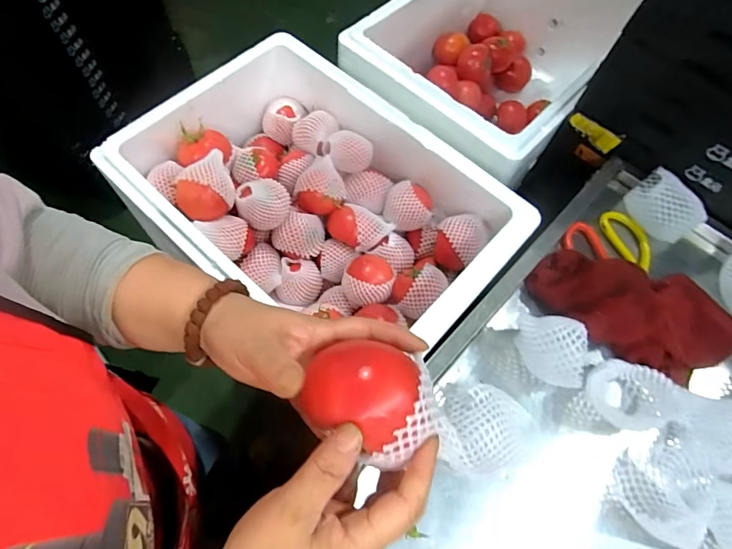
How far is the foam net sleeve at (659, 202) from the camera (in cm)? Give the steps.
Endpoints: (640, 181), (691, 233)
Physical size ~ 9.6 cm
Size in pixels = sqrt((691 - 640)**2 + (233 - 181)**2) = 73 px
Focal length ~ 450 px
Depth = focal length * physical size / size in pixels = 450 * 9.6 / 73 = 59.2 cm
